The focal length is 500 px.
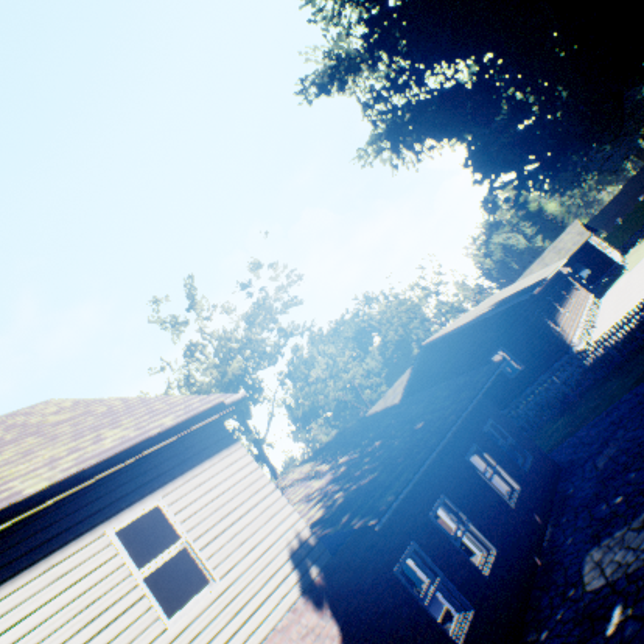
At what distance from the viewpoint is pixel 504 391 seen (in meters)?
29.0

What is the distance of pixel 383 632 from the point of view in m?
8.68

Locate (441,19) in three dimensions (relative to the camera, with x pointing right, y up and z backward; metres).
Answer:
(6.18, 15.96, -25.55)

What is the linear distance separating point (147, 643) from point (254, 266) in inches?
943

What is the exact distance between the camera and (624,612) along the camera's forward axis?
8.51 m

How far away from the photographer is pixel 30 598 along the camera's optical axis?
20.0 feet

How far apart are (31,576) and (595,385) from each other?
22019 mm

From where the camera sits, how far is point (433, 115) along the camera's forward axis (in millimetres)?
28394

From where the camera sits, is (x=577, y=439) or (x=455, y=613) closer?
(x=455, y=613)

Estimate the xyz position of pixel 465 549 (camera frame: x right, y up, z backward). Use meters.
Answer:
(3.99, -6.37, -14.96)

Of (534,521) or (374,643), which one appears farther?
(534,521)

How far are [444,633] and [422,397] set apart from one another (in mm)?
9186

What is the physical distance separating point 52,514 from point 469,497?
952 cm

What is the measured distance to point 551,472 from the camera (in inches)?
637

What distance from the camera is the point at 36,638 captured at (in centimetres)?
587

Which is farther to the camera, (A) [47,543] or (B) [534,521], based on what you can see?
(B) [534,521]

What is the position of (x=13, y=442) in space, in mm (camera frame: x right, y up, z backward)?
(-6157, -2368, -9652)

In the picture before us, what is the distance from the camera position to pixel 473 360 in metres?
29.5

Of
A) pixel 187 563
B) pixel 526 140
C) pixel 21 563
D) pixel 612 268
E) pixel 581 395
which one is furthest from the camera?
pixel 612 268

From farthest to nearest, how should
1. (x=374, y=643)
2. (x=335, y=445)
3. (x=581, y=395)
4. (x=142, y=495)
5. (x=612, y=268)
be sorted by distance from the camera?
(x=612, y=268)
(x=581, y=395)
(x=335, y=445)
(x=374, y=643)
(x=142, y=495)

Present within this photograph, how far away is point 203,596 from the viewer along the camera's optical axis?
732 cm

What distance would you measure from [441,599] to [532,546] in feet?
14.8

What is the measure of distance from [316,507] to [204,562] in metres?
3.73
